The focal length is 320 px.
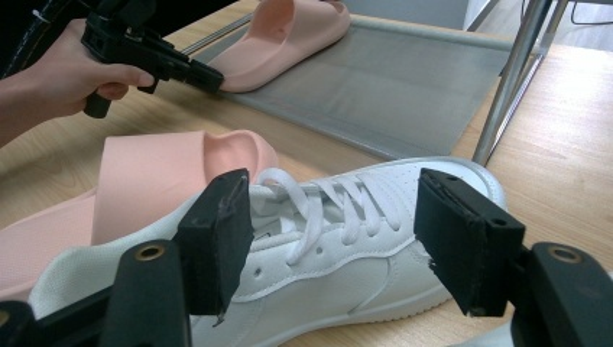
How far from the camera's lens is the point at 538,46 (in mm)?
383

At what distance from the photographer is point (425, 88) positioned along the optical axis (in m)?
0.366

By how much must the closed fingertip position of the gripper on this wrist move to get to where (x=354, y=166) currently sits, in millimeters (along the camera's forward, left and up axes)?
(188, -38, 12)

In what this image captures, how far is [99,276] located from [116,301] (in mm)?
136

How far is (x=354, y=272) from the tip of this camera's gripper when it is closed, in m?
0.064

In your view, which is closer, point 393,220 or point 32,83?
point 393,220

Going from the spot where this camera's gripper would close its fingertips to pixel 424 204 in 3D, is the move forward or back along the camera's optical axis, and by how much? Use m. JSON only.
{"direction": "back", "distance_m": 0.019}

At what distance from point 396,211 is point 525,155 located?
18.6cm

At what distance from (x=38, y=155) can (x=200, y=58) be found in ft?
0.850

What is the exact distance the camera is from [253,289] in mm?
131

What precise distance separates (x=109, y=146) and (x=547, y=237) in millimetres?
328

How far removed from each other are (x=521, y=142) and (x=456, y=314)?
0.184 meters

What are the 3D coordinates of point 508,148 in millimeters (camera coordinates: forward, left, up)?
(290, -188, 23)

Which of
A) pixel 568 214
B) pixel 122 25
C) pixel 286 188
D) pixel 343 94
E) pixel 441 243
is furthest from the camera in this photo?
pixel 343 94

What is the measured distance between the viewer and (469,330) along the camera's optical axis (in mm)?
193

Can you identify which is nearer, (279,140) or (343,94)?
(279,140)

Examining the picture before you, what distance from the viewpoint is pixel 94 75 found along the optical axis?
30.4 cm

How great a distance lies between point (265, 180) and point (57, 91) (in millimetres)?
276

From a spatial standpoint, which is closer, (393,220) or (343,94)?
(393,220)

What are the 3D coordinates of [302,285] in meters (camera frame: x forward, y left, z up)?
(0.143, 0.001, -0.051)

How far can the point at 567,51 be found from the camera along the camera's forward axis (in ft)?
1.256

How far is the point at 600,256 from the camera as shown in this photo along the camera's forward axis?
8.40 inches

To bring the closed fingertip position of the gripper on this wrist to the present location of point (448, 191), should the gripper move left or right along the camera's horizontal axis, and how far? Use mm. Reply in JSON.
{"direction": "right", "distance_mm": 30}

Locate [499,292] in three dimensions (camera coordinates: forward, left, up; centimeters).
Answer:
(7.1, -4.4, -2.7)

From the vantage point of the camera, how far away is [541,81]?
0.350 metres

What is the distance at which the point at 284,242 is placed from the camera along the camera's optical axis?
0.458 feet

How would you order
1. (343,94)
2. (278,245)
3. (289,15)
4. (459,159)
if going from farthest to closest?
(289,15) > (343,94) > (459,159) > (278,245)
